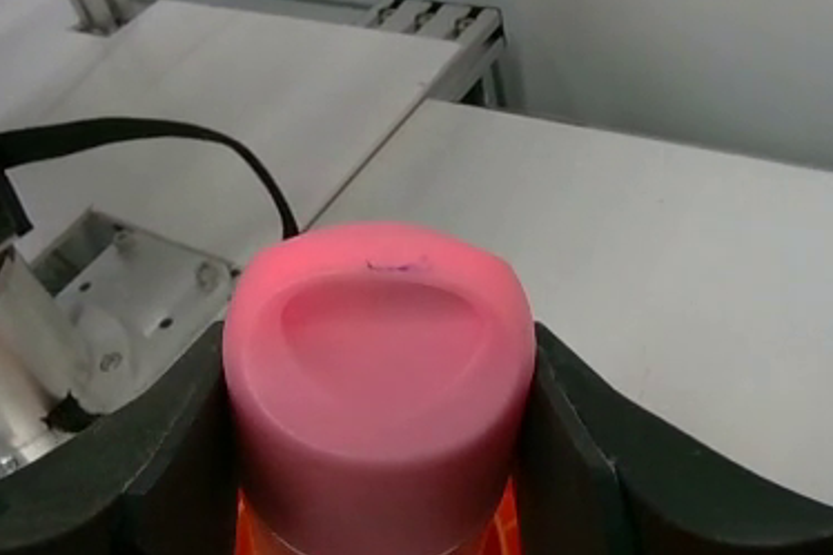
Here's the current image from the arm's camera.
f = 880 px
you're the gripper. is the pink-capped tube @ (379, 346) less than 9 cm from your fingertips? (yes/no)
Yes

